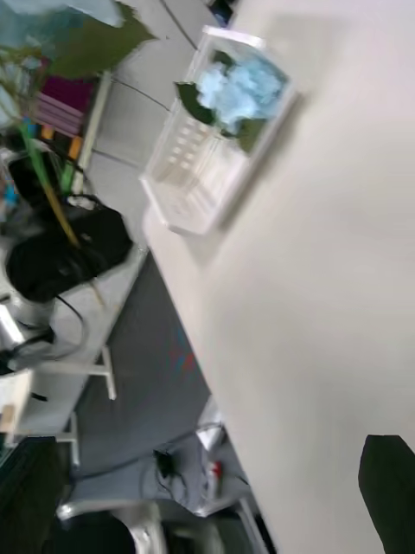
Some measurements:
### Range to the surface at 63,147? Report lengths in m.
I'd estimate 1.894 m.

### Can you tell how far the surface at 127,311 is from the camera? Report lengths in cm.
Approximately 316.0 cm.

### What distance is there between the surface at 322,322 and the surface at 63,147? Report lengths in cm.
My estimate is 188.4 cm.

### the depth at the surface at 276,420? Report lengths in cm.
About 50.5 cm.

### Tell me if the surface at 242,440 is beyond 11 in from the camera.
Yes

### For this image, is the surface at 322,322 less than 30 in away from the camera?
Yes

